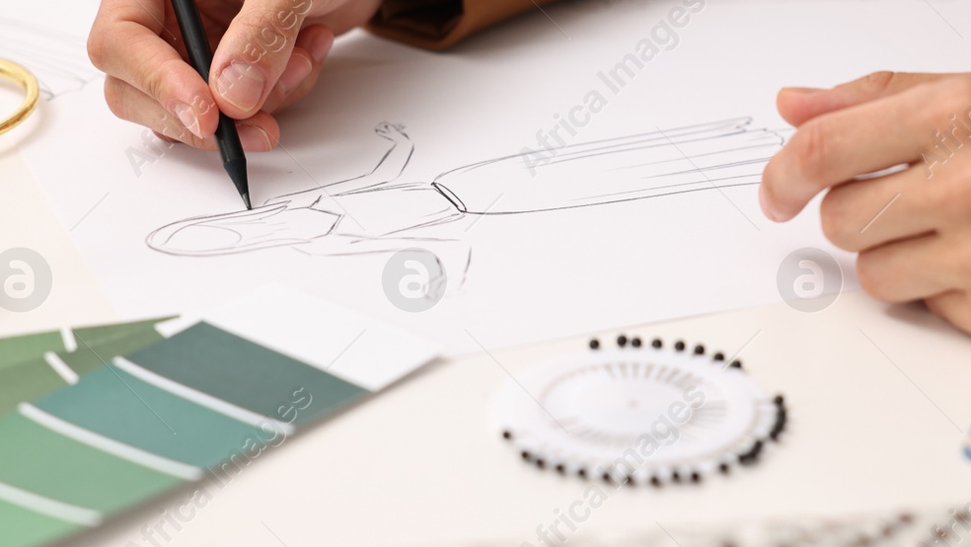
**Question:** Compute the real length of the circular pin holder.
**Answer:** That's around 2.7 inches.

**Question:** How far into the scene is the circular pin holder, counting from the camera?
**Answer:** Roughly 18.6 inches from the viewpoint.

